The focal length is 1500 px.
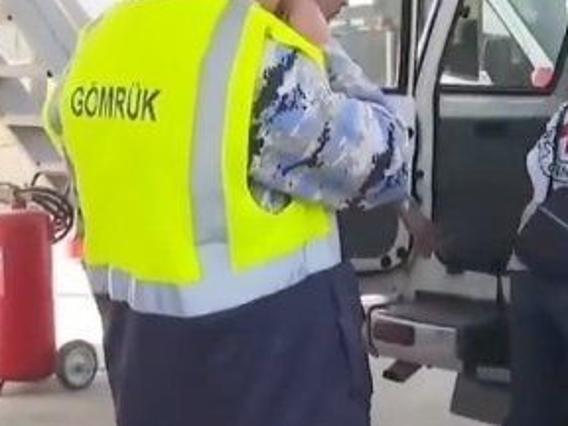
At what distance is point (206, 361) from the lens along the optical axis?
223cm

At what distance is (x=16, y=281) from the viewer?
6640mm

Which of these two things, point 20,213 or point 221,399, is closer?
point 221,399

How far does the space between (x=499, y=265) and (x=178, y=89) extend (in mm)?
2632

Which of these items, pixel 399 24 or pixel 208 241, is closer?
pixel 208 241

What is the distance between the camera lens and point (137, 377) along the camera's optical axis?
7.64ft

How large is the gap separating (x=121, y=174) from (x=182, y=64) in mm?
201

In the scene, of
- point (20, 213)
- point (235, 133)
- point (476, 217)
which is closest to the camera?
point (235, 133)

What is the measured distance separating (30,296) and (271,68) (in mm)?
4682

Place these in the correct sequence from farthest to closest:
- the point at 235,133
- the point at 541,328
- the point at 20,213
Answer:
the point at 20,213 > the point at 541,328 > the point at 235,133

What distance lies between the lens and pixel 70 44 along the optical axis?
5.90 meters

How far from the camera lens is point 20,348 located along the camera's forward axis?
21.9 ft

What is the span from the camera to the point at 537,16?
5961 millimetres

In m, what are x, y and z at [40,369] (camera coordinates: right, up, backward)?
(-1.07, -0.69, -6.70)

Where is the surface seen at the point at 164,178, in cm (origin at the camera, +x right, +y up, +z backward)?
(-17, 5, -216)

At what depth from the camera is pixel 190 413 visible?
2251mm

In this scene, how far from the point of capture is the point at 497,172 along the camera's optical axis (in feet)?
16.4

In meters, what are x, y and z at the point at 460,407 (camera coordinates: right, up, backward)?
(0.51, -0.56, -4.41)

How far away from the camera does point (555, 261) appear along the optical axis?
3.80 metres

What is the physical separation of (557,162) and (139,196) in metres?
1.87

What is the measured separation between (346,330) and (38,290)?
457 centimetres

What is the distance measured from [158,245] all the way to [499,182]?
114 inches
